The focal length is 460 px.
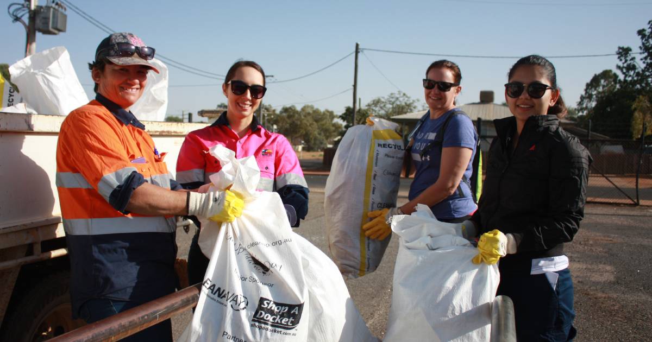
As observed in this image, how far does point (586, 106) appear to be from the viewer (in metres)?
51.5

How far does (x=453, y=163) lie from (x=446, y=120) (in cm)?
27

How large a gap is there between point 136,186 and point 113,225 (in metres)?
0.24

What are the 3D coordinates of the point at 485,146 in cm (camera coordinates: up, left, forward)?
(120, -795, 2311)

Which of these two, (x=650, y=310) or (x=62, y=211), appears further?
(x=650, y=310)

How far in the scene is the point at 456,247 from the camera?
1901 millimetres

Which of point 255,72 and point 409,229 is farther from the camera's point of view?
point 255,72

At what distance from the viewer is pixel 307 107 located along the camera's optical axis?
56812 mm

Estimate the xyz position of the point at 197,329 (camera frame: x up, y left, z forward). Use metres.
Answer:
(-0.58, 0.47, 1.70)

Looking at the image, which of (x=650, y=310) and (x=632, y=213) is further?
(x=632, y=213)

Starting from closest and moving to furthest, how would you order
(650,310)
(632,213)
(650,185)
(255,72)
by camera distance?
1. (255,72)
2. (650,310)
3. (632,213)
4. (650,185)

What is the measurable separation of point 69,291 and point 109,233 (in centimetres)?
111

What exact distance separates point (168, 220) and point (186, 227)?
1.40 metres

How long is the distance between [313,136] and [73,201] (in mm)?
53898

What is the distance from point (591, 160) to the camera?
1.96 meters

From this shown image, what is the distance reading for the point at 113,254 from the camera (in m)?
1.83

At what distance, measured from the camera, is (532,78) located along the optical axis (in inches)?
81.6

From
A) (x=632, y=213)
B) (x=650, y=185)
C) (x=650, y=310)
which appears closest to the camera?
(x=650, y=310)

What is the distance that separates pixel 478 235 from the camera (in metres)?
2.30

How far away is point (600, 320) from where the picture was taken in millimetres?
3982

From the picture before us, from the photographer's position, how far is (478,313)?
178 cm

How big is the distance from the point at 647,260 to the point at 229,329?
593cm

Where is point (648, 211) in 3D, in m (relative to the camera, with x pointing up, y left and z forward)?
(-0.86, -6.83, 9.83)
